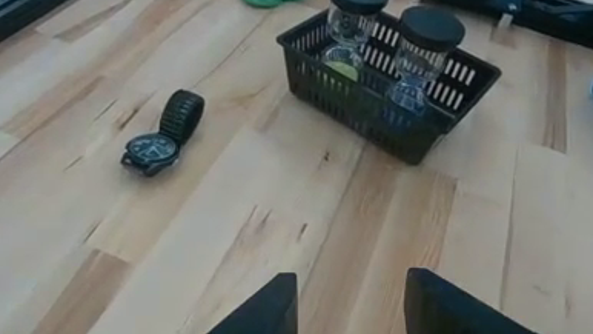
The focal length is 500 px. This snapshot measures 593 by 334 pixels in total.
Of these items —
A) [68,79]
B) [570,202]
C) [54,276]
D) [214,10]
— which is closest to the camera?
[54,276]

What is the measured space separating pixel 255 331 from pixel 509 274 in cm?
30.5

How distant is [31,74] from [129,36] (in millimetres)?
96

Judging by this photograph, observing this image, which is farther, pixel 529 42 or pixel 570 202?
pixel 529 42

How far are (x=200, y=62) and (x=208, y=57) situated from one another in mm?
11

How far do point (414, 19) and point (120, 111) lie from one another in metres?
0.233

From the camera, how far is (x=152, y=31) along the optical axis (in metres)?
0.484

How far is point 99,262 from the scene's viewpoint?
0.301 meters

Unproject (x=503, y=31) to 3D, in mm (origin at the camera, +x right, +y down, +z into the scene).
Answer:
(238, -155, 577)

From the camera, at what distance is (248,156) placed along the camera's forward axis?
38.2cm

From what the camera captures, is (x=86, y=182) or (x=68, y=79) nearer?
(x=86, y=182)

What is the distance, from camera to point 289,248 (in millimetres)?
326

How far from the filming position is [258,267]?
31.3cm

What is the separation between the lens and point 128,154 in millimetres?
345

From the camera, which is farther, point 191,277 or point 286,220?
point 286,220

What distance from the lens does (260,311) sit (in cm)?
8.1

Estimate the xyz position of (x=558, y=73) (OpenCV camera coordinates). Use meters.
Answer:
(0.280, -0.100, 0.529)

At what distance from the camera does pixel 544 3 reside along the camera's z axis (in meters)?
0.593

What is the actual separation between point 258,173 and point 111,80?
15.7 centimetres

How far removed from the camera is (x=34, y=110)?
38.8 centimetres

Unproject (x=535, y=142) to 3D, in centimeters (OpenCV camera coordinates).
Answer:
(21.4, -2.2, 44.0)

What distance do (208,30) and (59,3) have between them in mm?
144

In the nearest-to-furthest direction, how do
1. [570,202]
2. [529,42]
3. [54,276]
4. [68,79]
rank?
[54,276] < [570,202] < [68,79] < [529,42]
